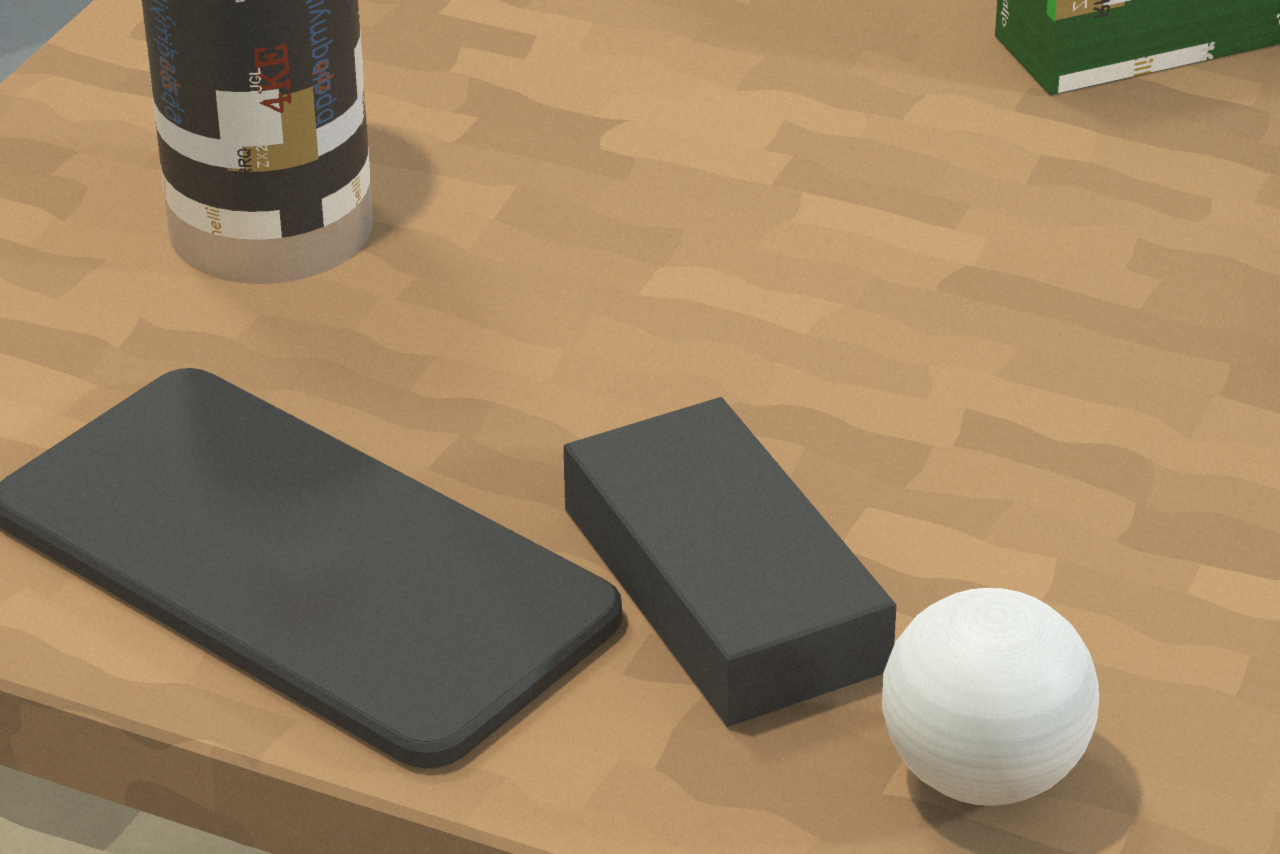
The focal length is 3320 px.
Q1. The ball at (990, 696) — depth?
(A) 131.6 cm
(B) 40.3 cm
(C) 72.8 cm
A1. C

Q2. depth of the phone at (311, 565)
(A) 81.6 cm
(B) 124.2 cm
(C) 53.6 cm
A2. A

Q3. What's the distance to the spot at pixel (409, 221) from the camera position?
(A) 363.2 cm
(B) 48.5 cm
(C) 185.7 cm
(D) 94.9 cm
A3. D

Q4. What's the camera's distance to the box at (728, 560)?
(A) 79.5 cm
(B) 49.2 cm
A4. A

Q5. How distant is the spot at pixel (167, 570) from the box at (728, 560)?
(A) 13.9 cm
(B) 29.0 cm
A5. A

